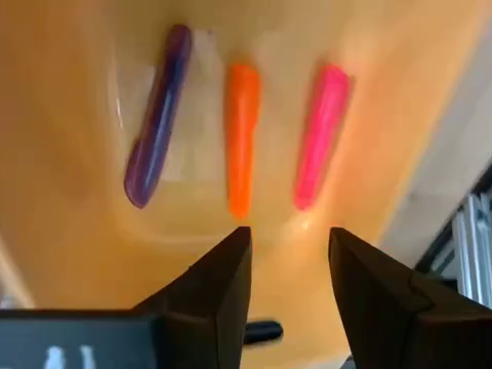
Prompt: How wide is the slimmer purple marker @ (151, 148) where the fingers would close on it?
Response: 1.3 cm

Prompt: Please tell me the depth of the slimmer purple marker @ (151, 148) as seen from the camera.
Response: 15.5 cm

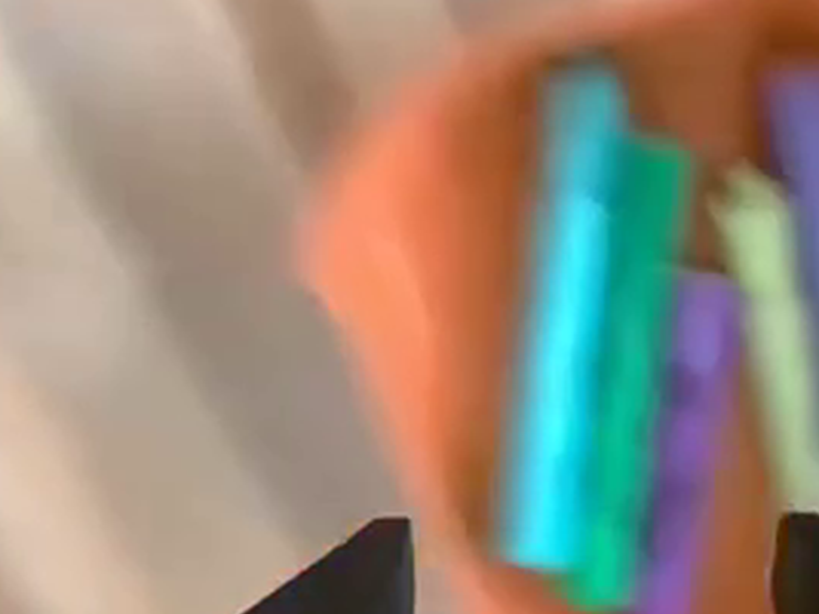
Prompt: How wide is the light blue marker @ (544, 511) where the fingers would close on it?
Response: 1.8 cm

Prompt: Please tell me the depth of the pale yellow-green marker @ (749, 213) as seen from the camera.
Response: 23.2 cm

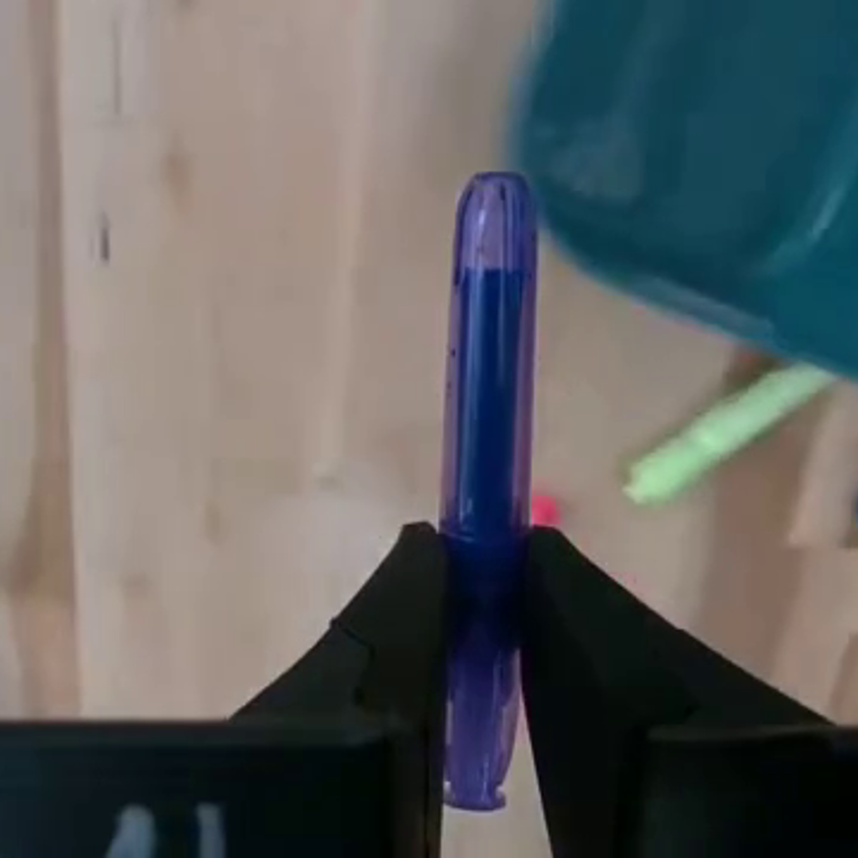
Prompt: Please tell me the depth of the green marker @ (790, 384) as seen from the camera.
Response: 26.0 cm

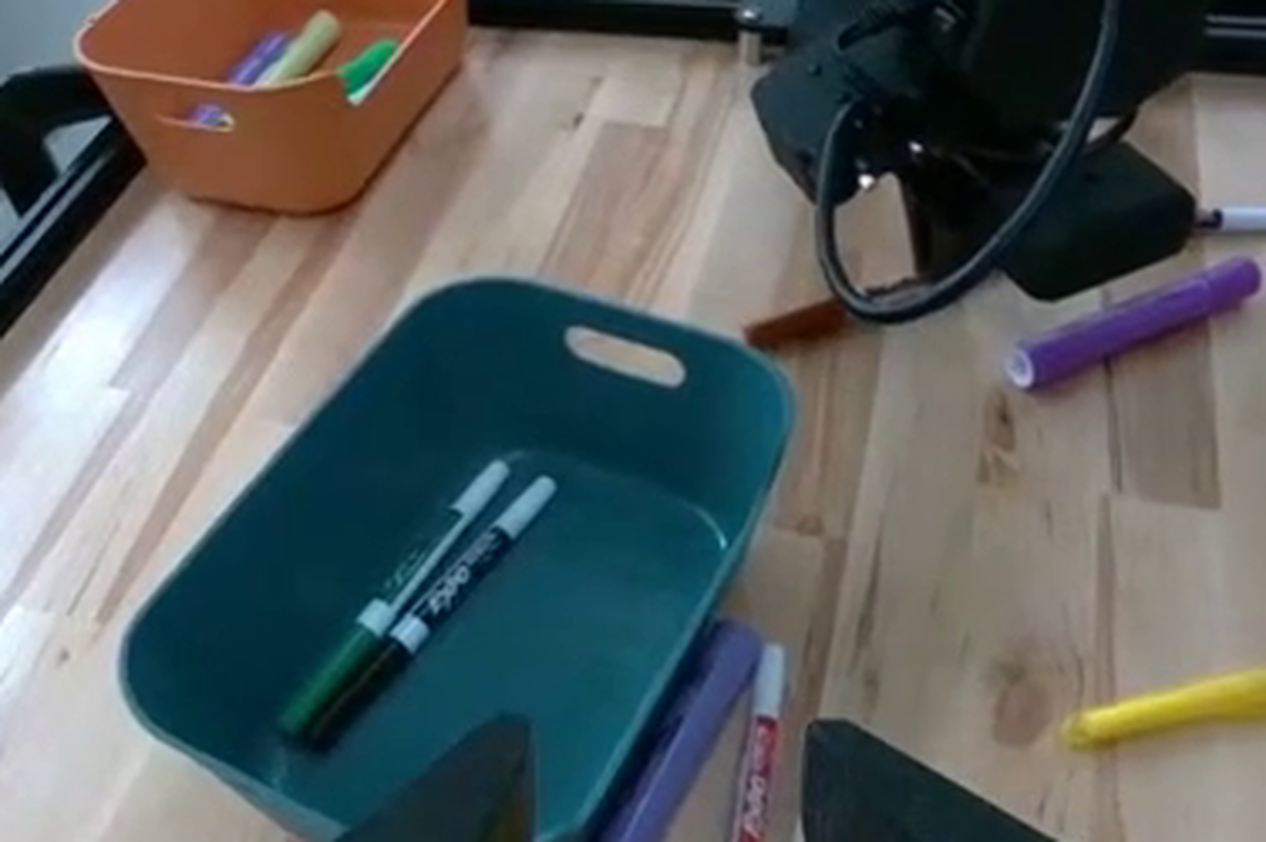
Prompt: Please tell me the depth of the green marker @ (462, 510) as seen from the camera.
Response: 41.9 cm

